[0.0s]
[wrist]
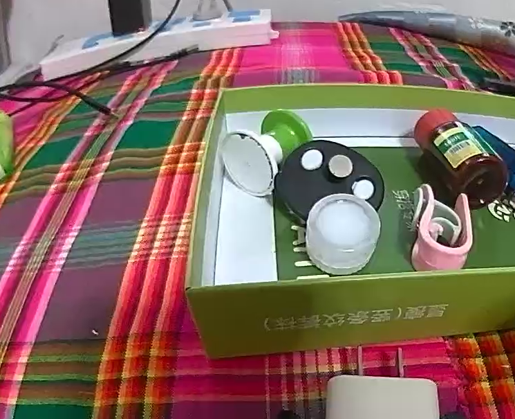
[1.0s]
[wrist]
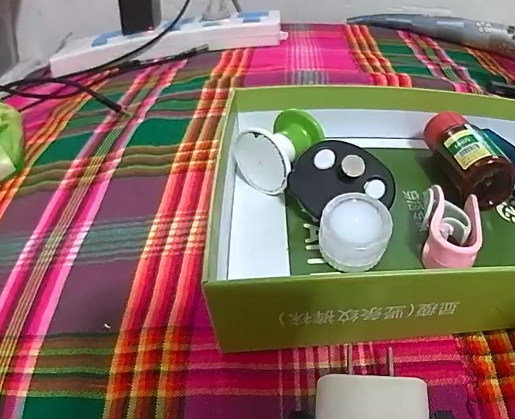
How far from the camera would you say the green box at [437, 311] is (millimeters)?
126 millimetres
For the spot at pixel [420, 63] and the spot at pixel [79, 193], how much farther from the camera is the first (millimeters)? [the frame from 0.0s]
139 millimetres
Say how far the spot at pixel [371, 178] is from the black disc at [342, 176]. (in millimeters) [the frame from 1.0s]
14 millimetres
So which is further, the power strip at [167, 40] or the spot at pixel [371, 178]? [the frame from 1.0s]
The power strip at [167, 40]
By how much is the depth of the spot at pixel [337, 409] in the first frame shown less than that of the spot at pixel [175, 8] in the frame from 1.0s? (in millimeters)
484 millimetres
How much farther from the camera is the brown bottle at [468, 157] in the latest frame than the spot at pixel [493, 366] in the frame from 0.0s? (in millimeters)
57 millimetres
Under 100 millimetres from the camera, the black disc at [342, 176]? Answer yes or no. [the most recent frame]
No
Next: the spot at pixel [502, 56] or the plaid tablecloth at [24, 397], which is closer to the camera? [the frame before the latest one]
The plaid tablecloth at [24, 397]
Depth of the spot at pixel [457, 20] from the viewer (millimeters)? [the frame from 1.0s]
434 millimetres
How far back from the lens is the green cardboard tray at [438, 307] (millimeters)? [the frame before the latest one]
123 millimetres
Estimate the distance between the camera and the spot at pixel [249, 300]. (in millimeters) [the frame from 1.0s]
122 millimetres
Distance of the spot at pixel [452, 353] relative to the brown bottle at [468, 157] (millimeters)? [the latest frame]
95 millimetres
